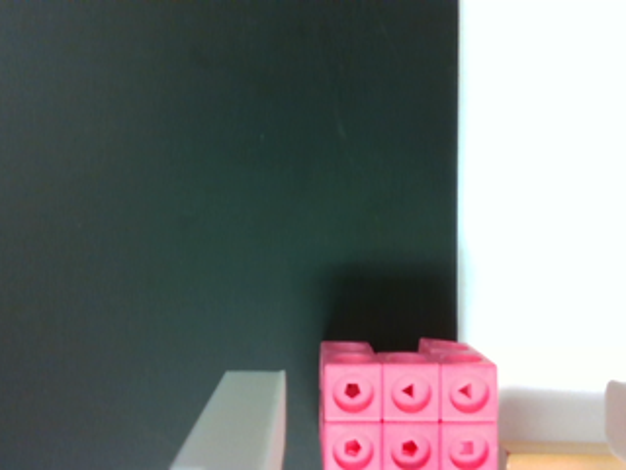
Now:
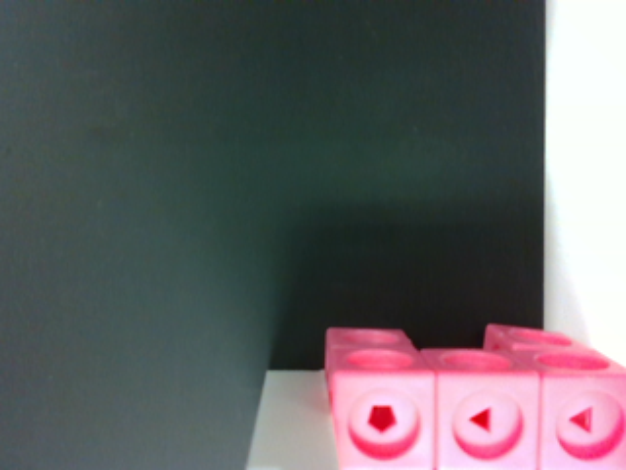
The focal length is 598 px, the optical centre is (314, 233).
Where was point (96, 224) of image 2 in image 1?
[179, 276]
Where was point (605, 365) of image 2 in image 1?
[479, 359]
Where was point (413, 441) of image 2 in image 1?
[370, 402]
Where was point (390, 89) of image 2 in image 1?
[360, 192]
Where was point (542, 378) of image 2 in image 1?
[441, 367]
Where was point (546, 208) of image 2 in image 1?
[459, 264]
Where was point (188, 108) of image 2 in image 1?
[236, 205]
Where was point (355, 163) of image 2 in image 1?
[339, 237]
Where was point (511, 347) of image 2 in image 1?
[430, 351]
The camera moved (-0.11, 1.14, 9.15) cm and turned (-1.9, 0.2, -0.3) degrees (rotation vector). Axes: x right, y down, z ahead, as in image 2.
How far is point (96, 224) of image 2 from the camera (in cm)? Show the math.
Same point in image 1: (179, 276)
Lens distortion: small
Corrected for the turn = (179, 276) rotated by (1.9, -0.2, 0.3) degrees = (177, 255)
Disparity in x = 177 - 96 = 81 px
Pixels from centre = 177 - 314 = -137 px
Depth = (focal length * move right - pixels from centre * move ahead) / disparity = (598 * (-0.11) - (-137) * 9.15) / 81 = (-65.78 - (-1253.55)) / 81 = 1187.77 / 81 = 14.7 cm
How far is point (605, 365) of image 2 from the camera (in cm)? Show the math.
Same point in image 1: (479, 359)
Lens distortion: small
Corrected for the turn = (479, 359) rotated by (1.9, -0.2, 0.3) degrees = (475, 339)
Disparity in x = 475 - 605 = -130 px
Pixels from centre = 475 - 314 = 161 px
Depth = (focal length * move right - pixels from centre * move ahead) / disparity = (598 * (-0.11) - 161 * 9.15) / (-130) = (-65.78 - 1473.15) / (-130) = -1538.93 / (-130) = 11.8 cm
